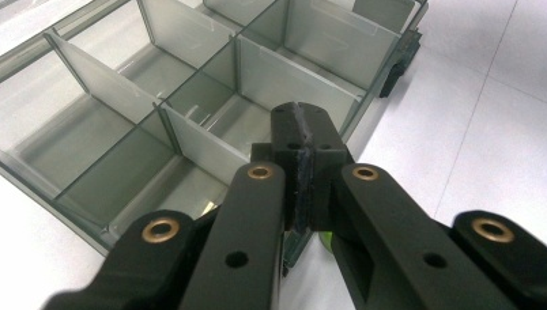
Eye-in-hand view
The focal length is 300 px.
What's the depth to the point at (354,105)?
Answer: 0.122 meters
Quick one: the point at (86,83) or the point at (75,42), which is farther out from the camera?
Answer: the point at (75,42)
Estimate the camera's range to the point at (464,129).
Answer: 0.171 meters
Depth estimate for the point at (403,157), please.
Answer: 0.159 meters
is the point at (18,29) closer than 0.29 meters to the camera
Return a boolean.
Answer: true
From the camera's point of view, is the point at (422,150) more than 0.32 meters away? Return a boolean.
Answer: false
